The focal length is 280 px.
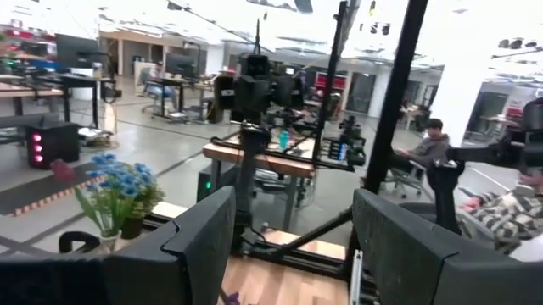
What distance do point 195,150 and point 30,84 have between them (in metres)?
2.171

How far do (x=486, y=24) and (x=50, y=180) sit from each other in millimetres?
6658

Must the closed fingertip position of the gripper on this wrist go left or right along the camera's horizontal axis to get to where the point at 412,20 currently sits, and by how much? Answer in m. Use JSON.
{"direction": "right", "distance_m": 0.304}

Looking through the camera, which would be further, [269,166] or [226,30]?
[226,30]

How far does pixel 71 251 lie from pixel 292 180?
51.69 inches

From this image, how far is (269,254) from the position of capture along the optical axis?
0.848 m

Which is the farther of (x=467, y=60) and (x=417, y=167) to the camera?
(x=467, y=60)

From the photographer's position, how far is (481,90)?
488.6 centimetres

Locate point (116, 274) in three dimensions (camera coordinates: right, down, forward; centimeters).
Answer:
(-2.2, 1.7, 3.7)

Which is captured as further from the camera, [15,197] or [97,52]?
[97,52]

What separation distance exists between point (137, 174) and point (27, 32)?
5.258 meters

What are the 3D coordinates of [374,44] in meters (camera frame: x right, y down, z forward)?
(1.864, -2.030, 5.021)

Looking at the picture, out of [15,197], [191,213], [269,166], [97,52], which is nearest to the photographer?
[191,213]

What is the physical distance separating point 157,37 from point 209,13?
1.100 m

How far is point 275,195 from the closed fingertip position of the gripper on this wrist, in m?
2.910

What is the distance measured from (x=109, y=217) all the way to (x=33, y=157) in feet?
11.132

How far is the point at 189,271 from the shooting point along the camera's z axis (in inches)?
2.43

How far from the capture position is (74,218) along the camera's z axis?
2.325 m

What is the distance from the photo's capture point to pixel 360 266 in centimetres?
77.8

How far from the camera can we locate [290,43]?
5112 mm

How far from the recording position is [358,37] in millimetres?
5024

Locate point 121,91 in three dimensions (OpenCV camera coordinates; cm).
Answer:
(-290.8, -120.7, 523.4)

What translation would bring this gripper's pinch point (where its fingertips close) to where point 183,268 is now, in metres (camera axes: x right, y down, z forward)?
(-0.029, 0.005, -0.051)

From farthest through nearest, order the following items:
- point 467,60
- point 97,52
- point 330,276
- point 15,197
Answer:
point 467,60 → point 97,52 → point 15,197 → point 330,276

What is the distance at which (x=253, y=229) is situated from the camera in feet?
3.075

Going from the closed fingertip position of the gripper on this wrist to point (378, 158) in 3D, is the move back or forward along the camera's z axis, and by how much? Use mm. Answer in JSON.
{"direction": "forward", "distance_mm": 604}

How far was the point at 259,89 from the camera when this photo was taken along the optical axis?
1.698 feet
